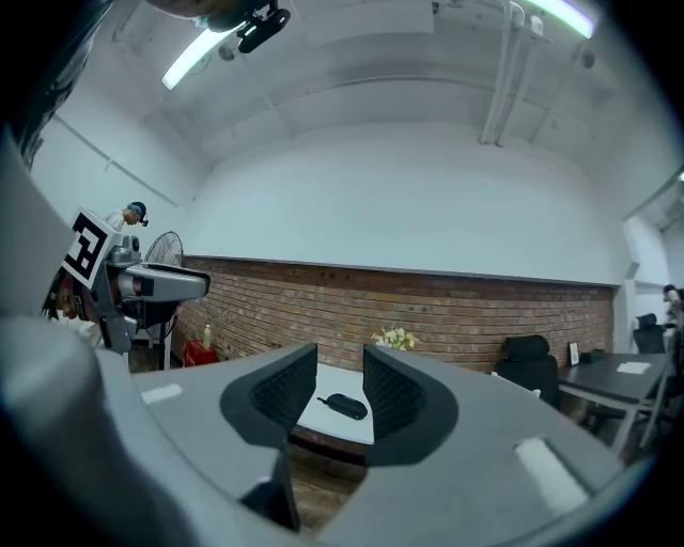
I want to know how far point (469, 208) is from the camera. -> Maybe 35.9 inches.
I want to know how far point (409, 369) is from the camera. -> Maybe 2.8 inches.
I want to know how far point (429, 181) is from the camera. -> Maybe 40.9 inches.
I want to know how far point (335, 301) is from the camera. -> Maybe 44.1 inches.
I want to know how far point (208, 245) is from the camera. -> Maybe 57.8 inches.
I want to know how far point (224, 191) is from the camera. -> Maybe 66.0 inches.
